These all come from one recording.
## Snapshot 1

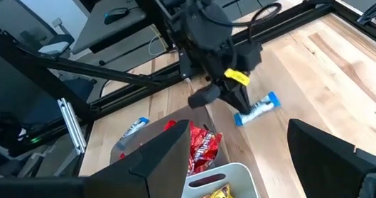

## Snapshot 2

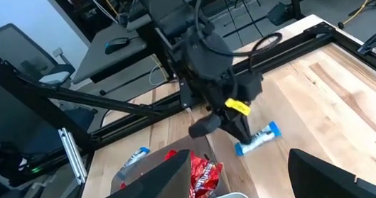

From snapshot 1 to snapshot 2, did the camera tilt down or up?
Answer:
up
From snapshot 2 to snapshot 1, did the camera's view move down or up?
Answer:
down
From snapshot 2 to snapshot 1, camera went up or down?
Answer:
down
